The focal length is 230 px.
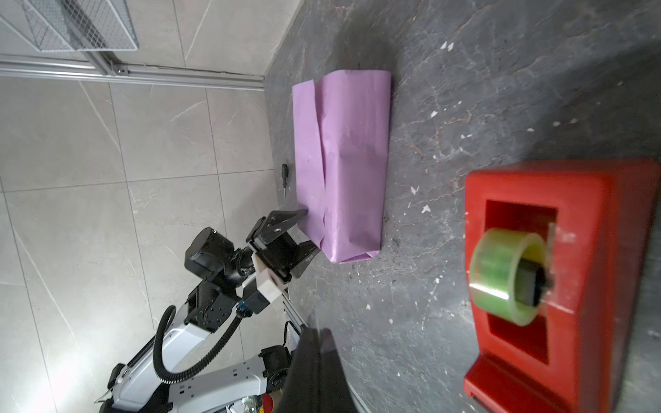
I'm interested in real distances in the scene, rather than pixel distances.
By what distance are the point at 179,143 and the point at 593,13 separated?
2.798ft

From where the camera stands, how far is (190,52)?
0.63 m

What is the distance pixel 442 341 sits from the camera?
25.3 cm

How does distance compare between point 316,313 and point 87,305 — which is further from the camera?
point 87,305

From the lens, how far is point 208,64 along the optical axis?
27.74 inches

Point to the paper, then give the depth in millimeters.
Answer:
(350,161), 264 millimeters

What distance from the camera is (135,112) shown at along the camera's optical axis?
0.69m

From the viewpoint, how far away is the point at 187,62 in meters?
0.68

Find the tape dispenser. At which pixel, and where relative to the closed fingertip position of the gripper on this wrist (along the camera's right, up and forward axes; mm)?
[572, 286], offset (118, 17, 11)

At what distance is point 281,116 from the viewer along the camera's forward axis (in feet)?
2.10

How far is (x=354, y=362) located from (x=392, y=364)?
0.428 ft

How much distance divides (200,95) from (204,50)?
16.2cm

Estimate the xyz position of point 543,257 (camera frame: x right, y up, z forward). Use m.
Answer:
(0.115, -0.024, 0.117)

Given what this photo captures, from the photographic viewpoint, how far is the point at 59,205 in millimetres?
632

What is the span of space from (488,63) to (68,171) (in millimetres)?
933

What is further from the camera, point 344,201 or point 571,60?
point 344,201

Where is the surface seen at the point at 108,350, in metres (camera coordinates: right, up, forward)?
(-0.620, -0.402, 0.693)

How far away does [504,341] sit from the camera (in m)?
0.15

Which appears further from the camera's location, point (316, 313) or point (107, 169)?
point (107, 169)
